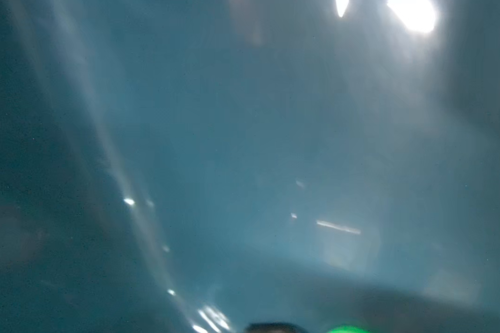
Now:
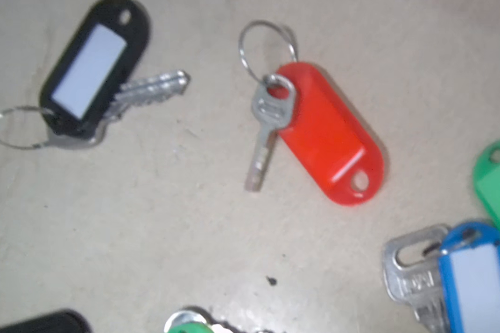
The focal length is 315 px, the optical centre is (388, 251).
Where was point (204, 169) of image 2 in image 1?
out of view
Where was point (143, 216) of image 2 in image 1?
out of view
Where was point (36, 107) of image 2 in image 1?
out of view
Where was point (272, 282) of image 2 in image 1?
out of view
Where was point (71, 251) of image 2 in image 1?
out of view
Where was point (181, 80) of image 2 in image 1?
out of view
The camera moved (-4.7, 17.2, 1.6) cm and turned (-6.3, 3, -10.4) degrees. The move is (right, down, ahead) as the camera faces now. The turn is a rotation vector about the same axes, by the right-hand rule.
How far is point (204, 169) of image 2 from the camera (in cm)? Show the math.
In image 1: out of view, so can't triangulate
Estimated depth: about 10.8 cm
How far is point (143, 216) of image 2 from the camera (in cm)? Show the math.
In image 1: out of view, so can't triangulate
Estimated depth: about 11.1 cm
